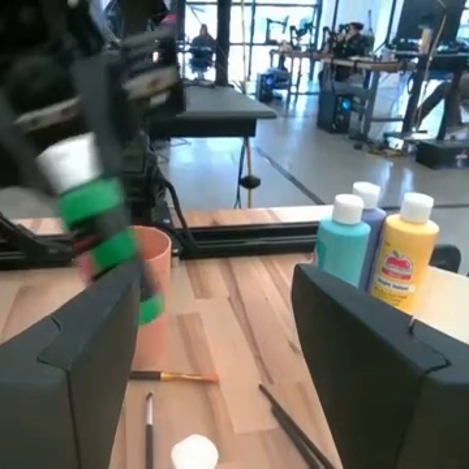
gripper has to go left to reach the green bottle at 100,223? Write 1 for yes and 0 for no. 1
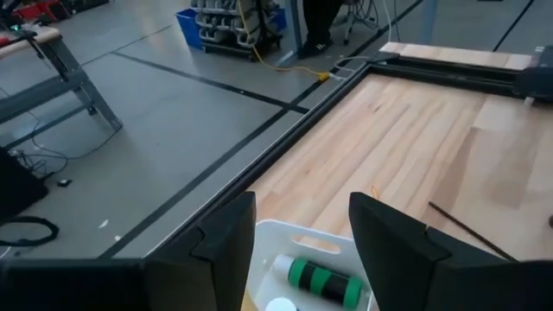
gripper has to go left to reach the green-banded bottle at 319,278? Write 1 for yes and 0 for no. 0
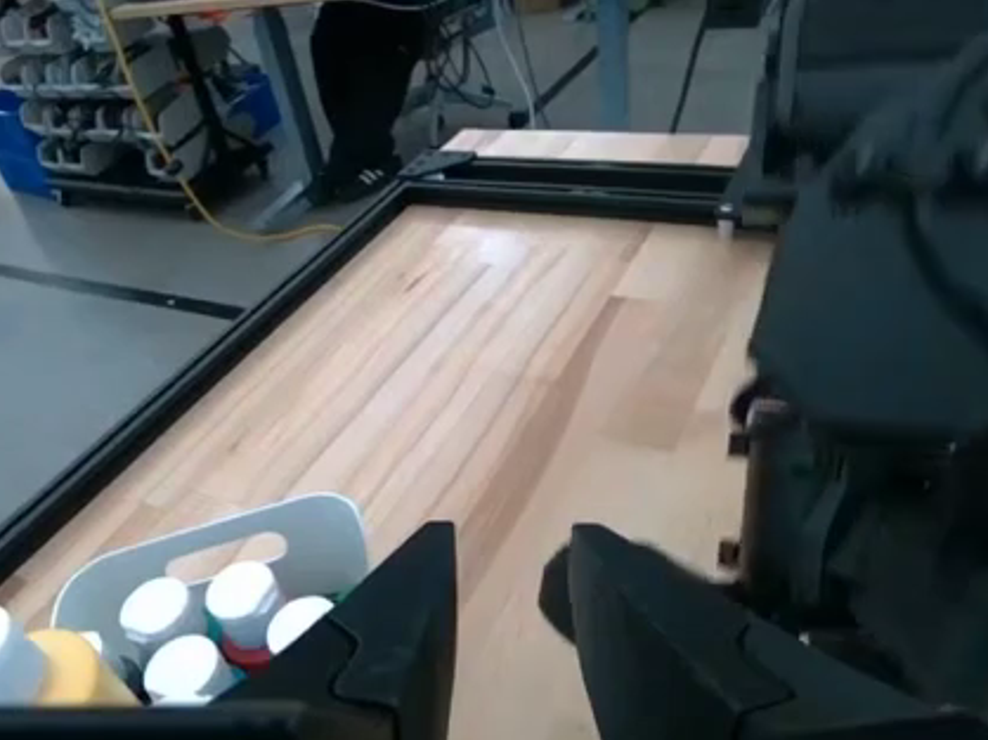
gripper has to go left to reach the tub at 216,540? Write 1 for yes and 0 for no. 1
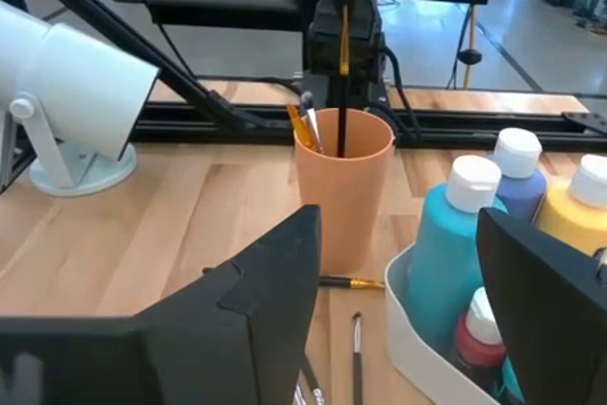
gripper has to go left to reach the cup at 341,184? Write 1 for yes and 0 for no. 1
